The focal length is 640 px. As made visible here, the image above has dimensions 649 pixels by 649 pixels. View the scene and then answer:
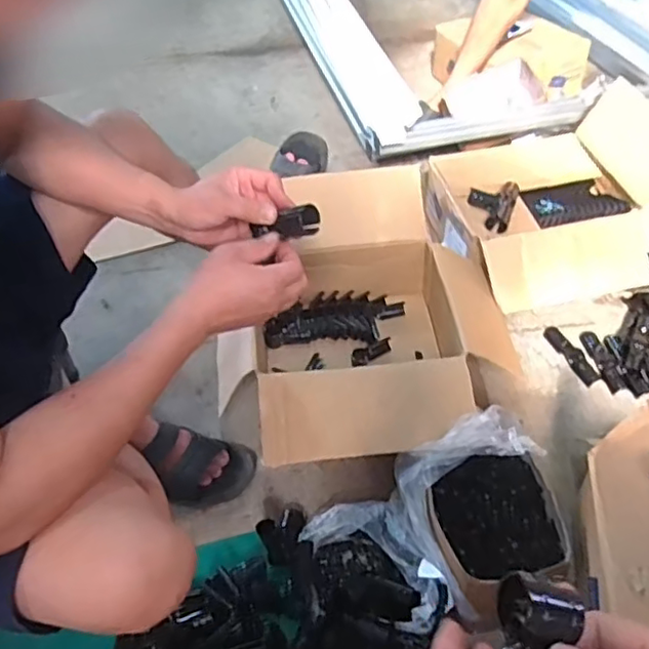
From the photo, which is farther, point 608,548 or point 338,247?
point 338,247

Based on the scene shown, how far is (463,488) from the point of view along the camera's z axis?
2.881 ft

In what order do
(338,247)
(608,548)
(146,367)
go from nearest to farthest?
1. (146,367)
2. (608,548)
3. (338,247)

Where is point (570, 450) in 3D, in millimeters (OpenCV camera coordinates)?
(379, 194, 989)

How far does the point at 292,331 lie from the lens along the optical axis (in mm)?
1132

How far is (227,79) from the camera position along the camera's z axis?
1.903 metres

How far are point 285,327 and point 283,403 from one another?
26.1 centimetres

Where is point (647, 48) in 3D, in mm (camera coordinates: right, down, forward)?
(780, -667, 1563)

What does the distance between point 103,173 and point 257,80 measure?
1276mm

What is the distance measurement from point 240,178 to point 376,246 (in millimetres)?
450

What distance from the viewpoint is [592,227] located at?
1171mm

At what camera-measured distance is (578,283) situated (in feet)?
3.875

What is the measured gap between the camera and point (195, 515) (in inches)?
36.37

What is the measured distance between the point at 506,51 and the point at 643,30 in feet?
1.038

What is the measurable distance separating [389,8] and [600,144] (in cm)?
116.6

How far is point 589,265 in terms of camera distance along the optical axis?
3.873 feet

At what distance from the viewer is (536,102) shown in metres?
1.437

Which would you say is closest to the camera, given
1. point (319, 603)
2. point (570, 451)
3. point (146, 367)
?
point (146, 367)

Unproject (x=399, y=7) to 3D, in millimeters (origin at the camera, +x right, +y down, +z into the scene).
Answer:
(256, -1085, 2196)

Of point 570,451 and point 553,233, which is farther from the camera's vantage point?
point 553,233

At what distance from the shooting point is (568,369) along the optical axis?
1.071 meters

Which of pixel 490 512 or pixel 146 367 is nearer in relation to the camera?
pixel 146 367

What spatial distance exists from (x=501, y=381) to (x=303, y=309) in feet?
1.210
